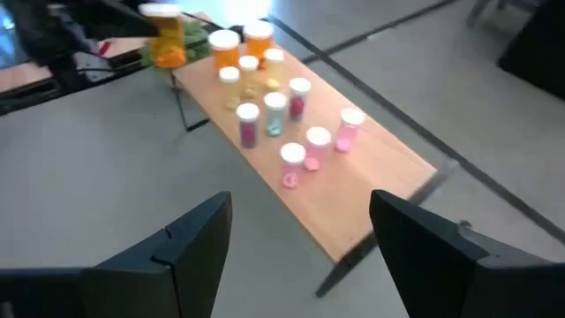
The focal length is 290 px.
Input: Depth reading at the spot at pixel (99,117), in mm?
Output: Maybe 621 millimeters.
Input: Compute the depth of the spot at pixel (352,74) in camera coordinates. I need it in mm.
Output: It's 2075 millimeters away.
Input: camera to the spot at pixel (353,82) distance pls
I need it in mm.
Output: About 2024 millimeters.
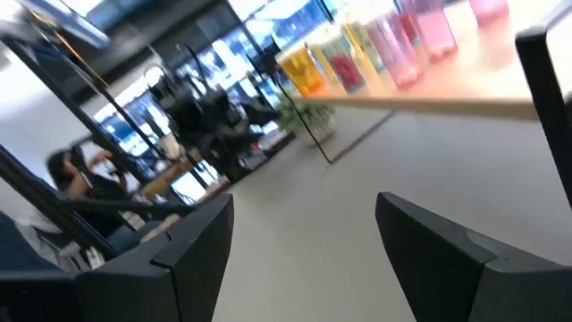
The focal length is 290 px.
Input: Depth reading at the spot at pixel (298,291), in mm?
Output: Maybe 334 millimeters.
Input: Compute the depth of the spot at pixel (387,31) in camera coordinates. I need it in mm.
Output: It's 211 millimeters away.
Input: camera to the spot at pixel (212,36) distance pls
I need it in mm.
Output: About 2311 millimeters.
